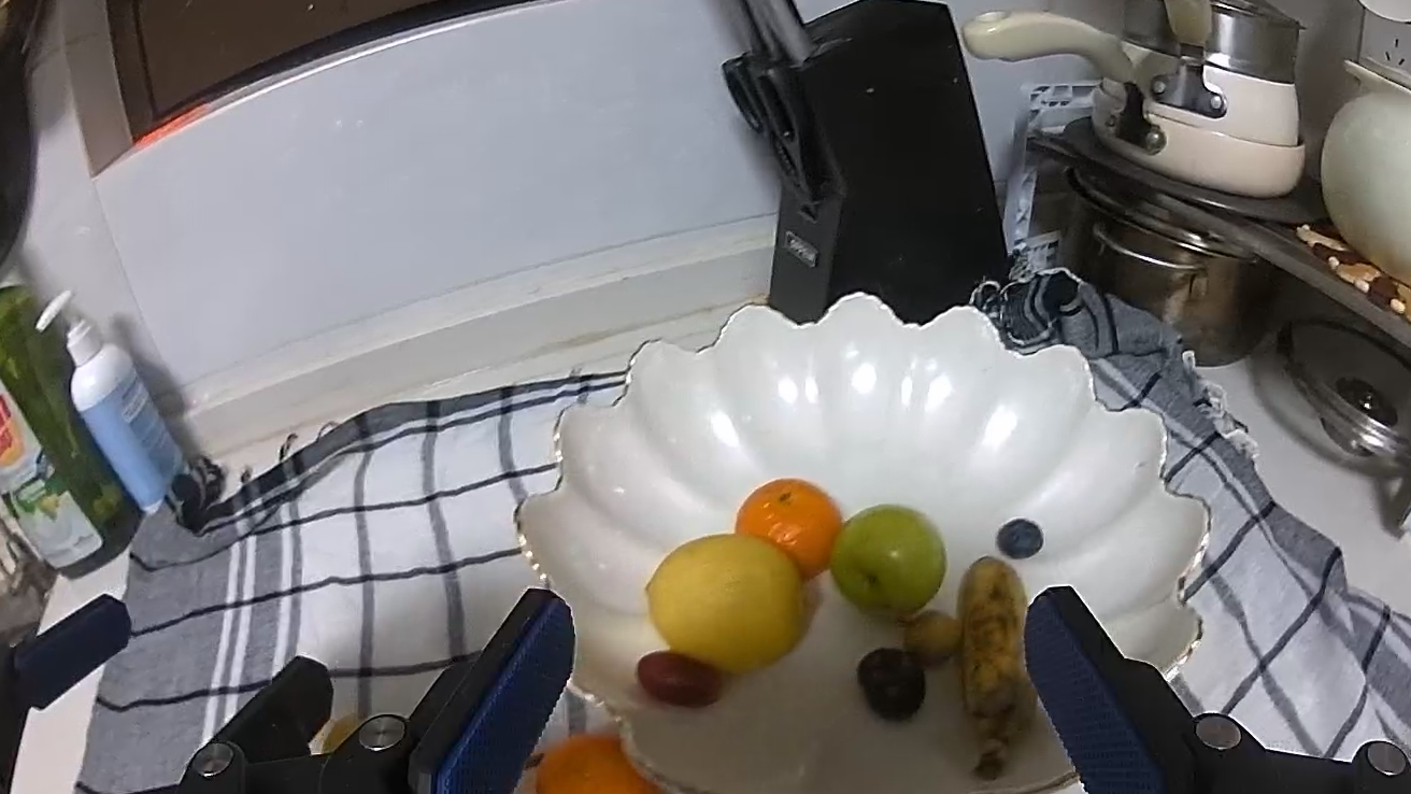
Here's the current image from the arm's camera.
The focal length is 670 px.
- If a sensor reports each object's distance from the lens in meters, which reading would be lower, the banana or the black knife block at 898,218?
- the banana
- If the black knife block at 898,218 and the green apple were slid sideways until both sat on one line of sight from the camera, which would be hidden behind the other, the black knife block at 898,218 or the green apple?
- the black knife block
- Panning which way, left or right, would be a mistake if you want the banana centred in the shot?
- left
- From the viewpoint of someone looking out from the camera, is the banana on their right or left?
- right
